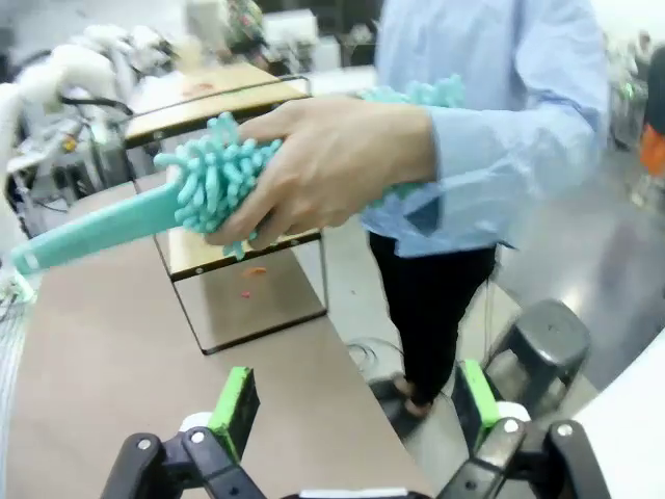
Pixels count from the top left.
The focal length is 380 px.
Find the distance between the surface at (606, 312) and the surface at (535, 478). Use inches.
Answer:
70 inches.
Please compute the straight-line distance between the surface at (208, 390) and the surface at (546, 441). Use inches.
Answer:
20 inches.
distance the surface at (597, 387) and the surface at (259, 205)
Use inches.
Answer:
59 inches.
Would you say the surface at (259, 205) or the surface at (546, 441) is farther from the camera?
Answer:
The surface at (259, 205).
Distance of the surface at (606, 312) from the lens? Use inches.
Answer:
54 inches.
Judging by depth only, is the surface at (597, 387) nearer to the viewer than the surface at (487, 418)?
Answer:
No.
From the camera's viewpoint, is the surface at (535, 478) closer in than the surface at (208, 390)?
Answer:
Yes.
